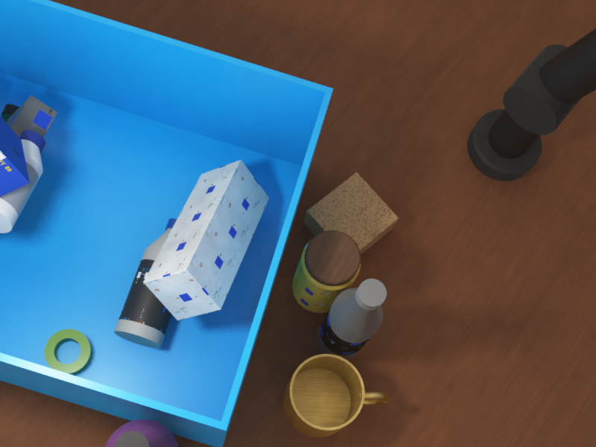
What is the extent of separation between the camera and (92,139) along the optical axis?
114.9 centimetres

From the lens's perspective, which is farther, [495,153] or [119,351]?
[495,153]

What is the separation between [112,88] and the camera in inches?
43.81

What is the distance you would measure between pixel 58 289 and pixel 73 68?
285 mm

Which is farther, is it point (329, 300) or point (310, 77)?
point (310, 77)

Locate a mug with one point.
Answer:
(326, 395)

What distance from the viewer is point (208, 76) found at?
1009mm

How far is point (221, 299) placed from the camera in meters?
0.97

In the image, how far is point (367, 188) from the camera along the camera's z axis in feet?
3.68

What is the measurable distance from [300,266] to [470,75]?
44.0 cm

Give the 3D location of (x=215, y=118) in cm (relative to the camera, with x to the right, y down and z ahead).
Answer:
(-10.8, -13.8, 110.6)

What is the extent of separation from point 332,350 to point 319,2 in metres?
0.54

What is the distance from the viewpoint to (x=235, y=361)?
1068mm

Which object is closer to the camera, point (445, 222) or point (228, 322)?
point (228, 322)

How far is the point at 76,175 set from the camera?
3.705 ft

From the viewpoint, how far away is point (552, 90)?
99.1 cm

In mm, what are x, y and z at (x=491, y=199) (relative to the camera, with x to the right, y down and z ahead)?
(271, -34, 1184)

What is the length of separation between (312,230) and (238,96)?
21.4cm

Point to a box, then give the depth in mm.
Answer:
(208,242), 972 mm
